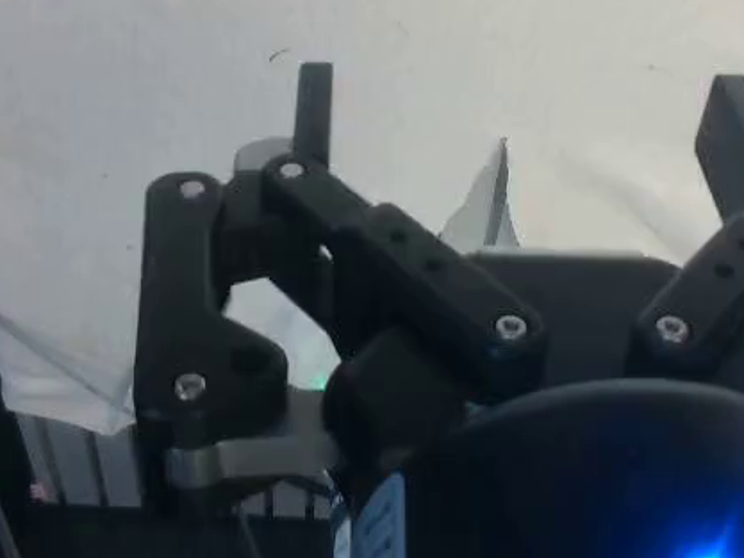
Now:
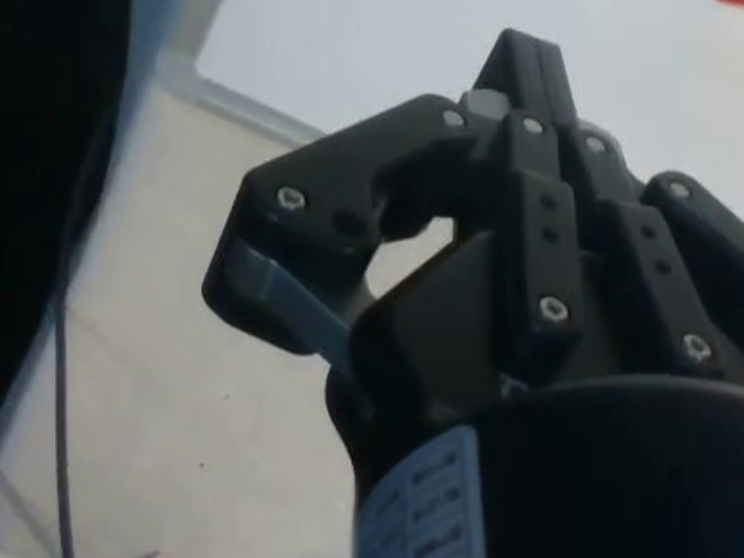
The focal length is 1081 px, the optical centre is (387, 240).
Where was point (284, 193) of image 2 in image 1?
moved
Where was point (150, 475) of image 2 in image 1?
[94, 272]
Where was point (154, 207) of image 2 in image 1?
out of view
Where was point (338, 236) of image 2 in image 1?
moved
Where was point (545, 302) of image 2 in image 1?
moved
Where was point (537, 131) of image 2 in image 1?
moved
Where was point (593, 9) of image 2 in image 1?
out of view
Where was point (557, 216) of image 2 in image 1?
moved
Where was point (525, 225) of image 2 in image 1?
moved
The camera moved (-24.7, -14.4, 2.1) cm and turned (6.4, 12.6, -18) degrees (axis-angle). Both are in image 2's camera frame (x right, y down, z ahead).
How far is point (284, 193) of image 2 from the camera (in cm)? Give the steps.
Same point in image 1: it moved, so can't triangulate
Depth ≈ 15.5 cm
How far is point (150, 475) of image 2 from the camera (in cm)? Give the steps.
Same point in image 1: (94, 272)
Lens distortion: small
With the camera's turn undone = (94, 272) rotated by (-6.4, -12.6, 18) degrees = (-195, 259)
Shift in x = -195 - 150 = -345 px
Pixels from centre = -195 - 387 = -582 px
Depth = (focal length · move right - pixels from centre · move ahead) / shift = (1081 · (-24.7) - (-582) · 2.1) / (-345) = (-26700.7 - (-1222.2)) / (-345) = -25478.5 / (-345) = 73.9 cm
